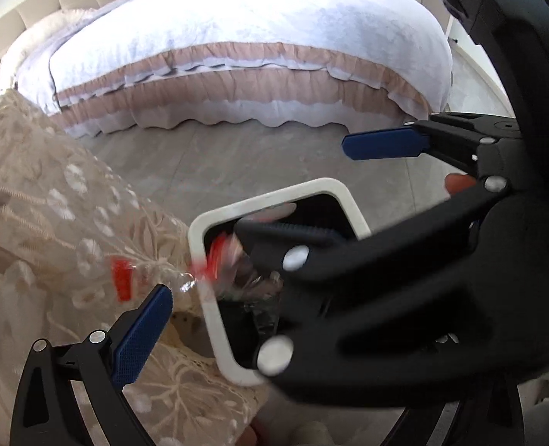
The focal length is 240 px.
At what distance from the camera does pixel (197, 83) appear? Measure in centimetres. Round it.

59cm.

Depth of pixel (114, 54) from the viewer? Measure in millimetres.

469mm.

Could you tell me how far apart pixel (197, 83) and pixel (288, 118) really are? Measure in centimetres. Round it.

30cm.

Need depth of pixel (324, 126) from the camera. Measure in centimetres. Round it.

73cm.

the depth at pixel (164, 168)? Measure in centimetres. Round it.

70cm.

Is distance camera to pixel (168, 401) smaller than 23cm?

Yes.

